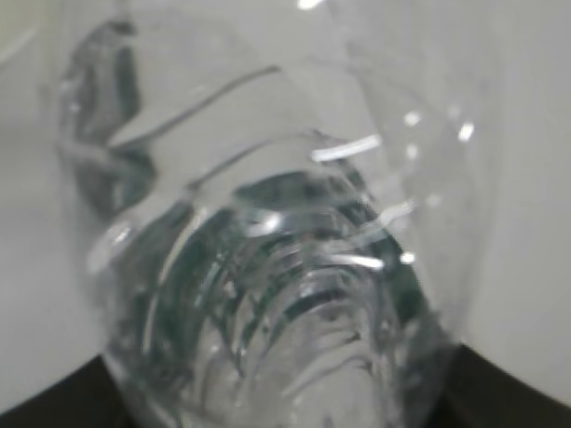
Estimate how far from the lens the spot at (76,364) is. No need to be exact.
That's 22 centimeters.

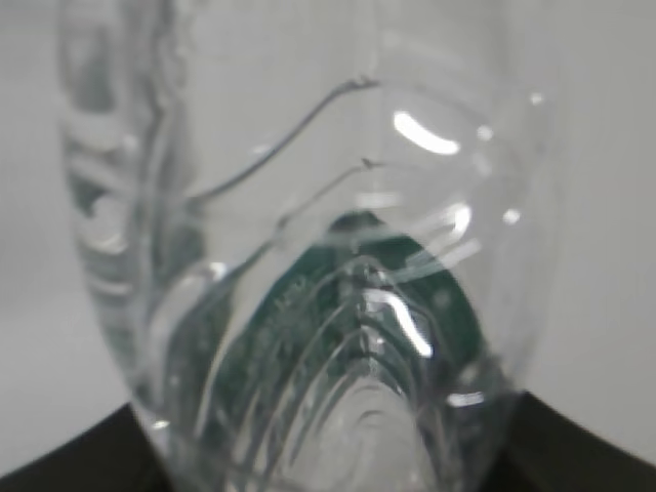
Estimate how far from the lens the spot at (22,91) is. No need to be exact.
That's 21 centimeters.

